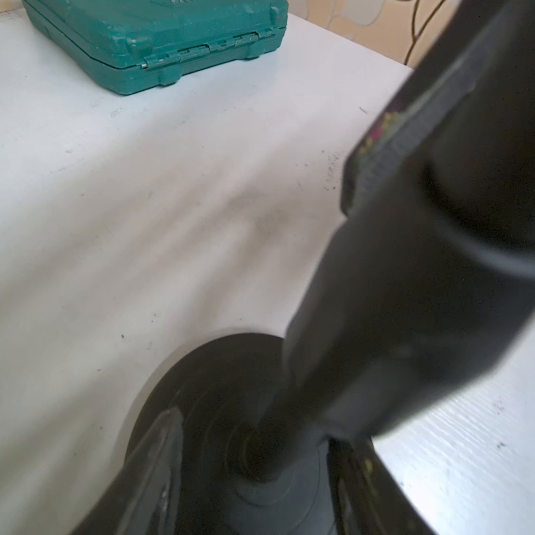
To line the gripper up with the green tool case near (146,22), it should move 9.5 cm left and 12.4 cm up.
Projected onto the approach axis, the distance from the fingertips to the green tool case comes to 27.2 cm.
